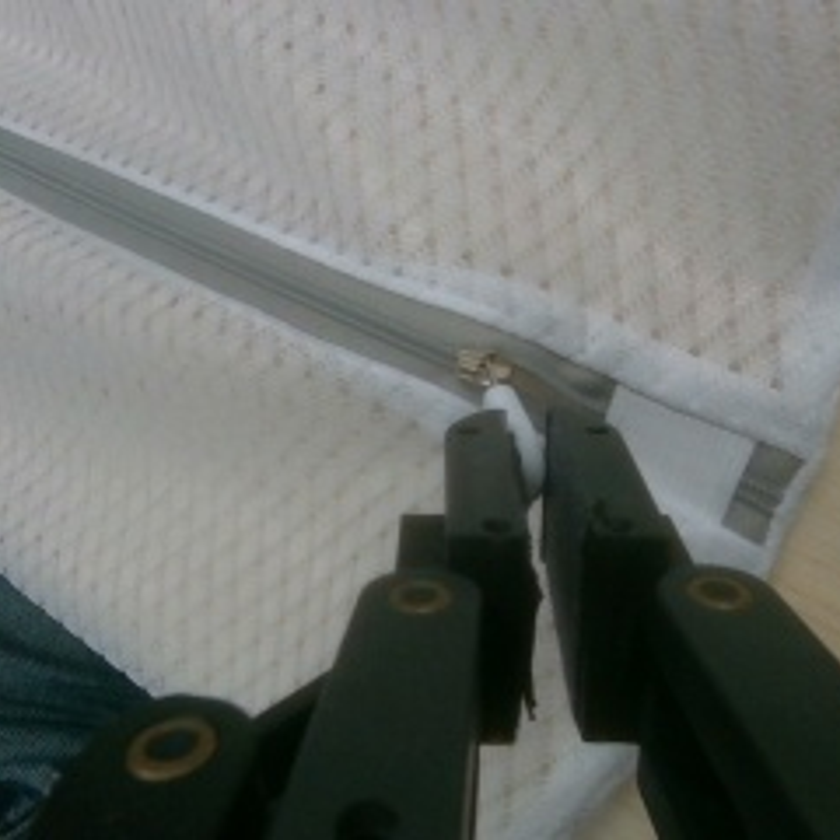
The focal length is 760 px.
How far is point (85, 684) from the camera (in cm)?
26.2
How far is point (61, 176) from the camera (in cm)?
20.7
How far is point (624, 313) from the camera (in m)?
0.144
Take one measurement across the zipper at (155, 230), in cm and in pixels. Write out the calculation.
Physical size: about 1.6 cm
Opposite edges: (145, 256), (169, 198)
Size in pixels = sqrt((169 - 145)^2 + (256 - 198)^2) = 63 px
